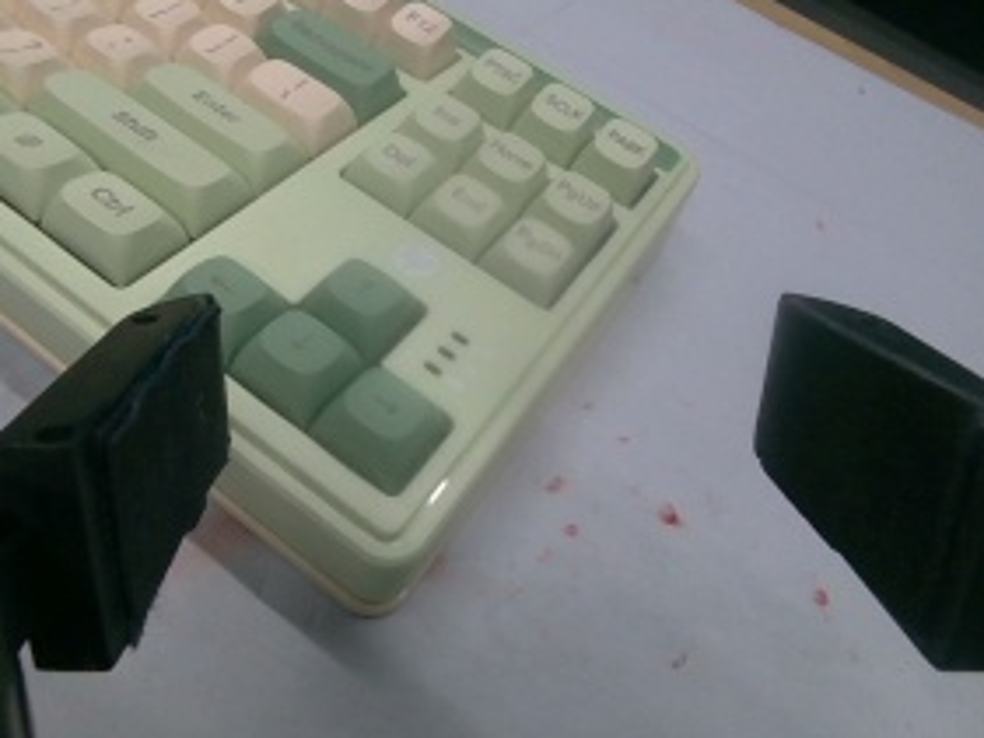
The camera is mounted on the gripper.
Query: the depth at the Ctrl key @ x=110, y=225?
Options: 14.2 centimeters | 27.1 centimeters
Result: 14.2 centimeters
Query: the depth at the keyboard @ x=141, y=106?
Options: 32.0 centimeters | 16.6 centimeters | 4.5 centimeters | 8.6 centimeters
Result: 16.6 centimeters
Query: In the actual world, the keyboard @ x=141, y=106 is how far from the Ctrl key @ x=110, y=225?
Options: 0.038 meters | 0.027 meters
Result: 0.038 meters
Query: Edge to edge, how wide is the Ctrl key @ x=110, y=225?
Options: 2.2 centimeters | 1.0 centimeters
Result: 2.2 centimeters
